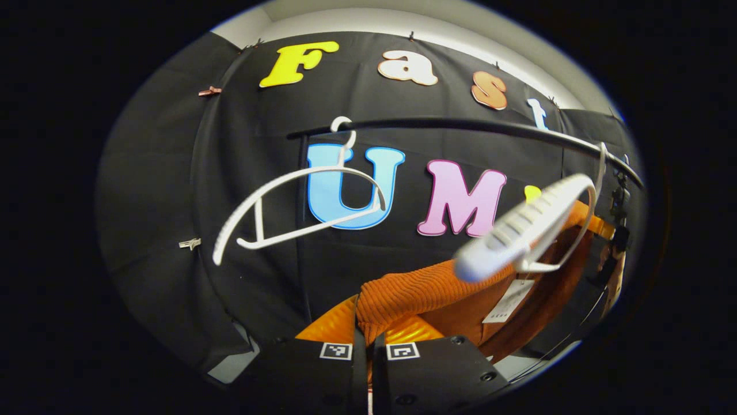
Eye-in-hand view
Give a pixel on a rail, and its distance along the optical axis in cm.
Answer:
(460, 124), 17.3 cm
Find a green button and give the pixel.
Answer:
I don't see any green button in this image.
